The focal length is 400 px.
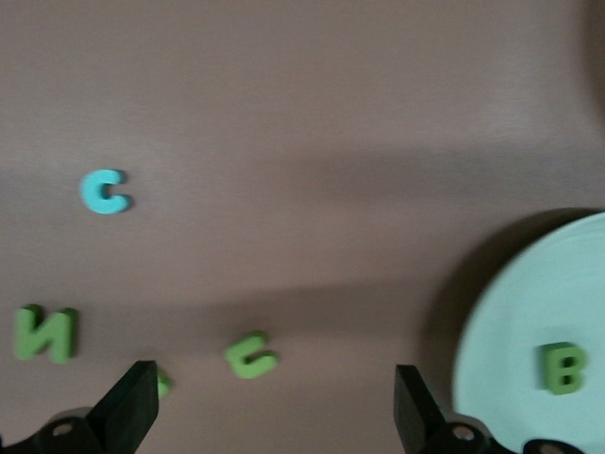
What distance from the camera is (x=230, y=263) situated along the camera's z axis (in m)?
0.24

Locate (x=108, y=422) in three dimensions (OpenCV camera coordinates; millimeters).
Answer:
(-55, 56, 114)

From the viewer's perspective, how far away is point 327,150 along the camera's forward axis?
23.4 centimetres

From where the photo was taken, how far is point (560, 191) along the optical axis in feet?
0.80

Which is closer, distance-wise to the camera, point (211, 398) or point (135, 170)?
point (135, 170)

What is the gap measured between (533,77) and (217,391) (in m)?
0.27

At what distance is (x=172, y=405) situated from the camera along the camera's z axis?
0.25 metres

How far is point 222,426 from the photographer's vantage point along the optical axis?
25.3 cm

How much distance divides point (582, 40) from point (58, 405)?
0.38m

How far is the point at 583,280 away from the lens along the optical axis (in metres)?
0.24

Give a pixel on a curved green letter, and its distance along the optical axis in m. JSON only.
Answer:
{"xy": [250, 356], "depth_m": 0.247}

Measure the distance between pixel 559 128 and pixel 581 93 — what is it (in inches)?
0.93

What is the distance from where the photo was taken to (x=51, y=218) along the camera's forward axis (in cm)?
23.0

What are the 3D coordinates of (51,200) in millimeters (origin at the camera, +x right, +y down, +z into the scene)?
(-143, -15, 229)

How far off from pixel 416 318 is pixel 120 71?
22.5 centimetres

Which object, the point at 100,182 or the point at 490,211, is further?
the point at 490,211

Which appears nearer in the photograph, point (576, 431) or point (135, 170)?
point (135, 170)

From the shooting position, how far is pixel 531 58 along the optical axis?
0.765 feet
